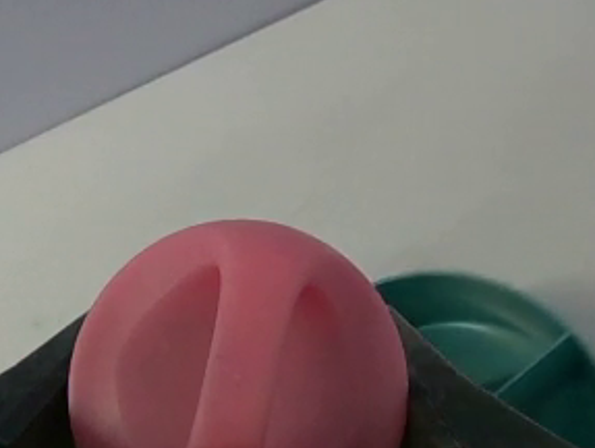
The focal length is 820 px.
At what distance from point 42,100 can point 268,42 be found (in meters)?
0.171

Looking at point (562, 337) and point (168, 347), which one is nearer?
point (168, 347)

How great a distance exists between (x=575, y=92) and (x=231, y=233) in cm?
38.4

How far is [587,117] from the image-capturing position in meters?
0.440

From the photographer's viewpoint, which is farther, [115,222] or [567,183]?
[115,222]

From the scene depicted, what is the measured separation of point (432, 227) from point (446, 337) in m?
0.111

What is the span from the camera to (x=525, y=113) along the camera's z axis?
454 millimetres

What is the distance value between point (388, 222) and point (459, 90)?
8.9 cm

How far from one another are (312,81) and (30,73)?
196 mm

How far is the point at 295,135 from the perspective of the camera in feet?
1.652

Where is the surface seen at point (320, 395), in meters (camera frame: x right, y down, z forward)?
(0.003, 0.020, 0.098)

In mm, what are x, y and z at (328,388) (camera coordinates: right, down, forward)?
(4, 20, 98)

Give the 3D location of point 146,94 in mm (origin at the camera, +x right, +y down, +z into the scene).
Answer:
(-105, -90, 563)

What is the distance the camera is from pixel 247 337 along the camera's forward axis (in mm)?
97

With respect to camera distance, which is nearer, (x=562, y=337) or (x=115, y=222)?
(x=562, y=337)

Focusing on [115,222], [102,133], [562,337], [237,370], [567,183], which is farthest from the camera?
[102,133]

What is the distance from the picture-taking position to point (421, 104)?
0.479m

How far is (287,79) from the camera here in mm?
522

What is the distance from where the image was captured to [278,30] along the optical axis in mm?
540

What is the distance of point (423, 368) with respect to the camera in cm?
11.1

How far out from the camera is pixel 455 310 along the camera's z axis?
0.344 meters

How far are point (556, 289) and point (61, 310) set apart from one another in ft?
0.993

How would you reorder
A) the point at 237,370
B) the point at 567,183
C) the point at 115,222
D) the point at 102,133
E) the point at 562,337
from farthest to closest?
the point at 102,133 > the point at 115,222 > the point at 567,183 > the point at 562,337 > the point at 237,370
